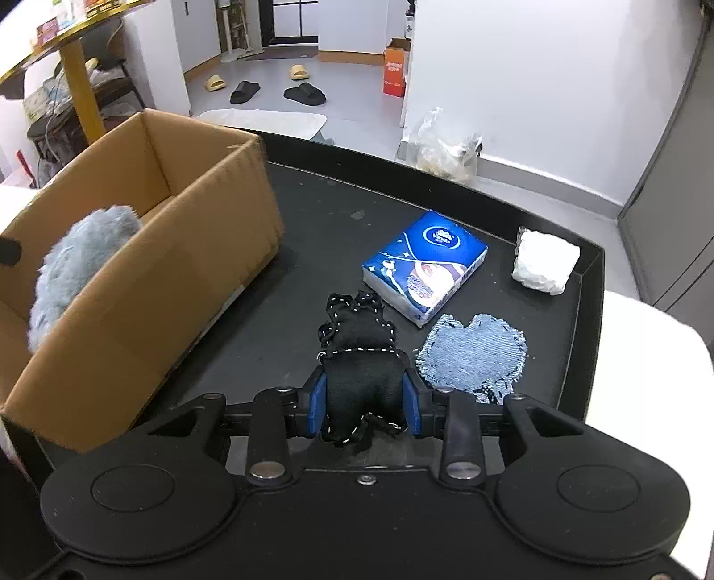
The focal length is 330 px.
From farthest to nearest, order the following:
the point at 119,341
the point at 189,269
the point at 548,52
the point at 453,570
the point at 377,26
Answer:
the point at 377,26 > the point at 548,52 > the point at 189,269 > the point at 119,341 > the point at 453,570

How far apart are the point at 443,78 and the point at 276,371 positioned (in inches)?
39.29

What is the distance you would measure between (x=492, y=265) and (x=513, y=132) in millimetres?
935

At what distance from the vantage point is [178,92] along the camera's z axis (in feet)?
3.876

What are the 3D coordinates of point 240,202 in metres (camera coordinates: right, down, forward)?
(-0.067, -0.049, 0.164)

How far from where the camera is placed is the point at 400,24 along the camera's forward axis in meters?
1.529

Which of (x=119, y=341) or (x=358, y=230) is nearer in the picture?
(x=119, y=341)

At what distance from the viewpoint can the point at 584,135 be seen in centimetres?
81.8

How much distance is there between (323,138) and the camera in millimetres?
1164

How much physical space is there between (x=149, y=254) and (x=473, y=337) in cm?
17.1

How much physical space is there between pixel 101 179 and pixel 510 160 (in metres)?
1.126

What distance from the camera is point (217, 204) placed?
0.493ft

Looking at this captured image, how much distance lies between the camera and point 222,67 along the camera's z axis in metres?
1.886

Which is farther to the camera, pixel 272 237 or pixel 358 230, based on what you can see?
pixel 358 230

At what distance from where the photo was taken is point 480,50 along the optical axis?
732mm

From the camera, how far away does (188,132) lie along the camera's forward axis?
0.185 meters

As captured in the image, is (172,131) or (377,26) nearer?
(172,131)

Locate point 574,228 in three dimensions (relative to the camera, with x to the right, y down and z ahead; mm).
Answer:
(695, -217, 946)

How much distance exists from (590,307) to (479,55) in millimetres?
918

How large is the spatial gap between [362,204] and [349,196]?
0.015m

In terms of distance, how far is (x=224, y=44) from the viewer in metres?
1.926

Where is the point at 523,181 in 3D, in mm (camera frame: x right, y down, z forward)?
(543, -388, 1022)

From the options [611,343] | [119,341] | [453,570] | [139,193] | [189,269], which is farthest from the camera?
[139,193]
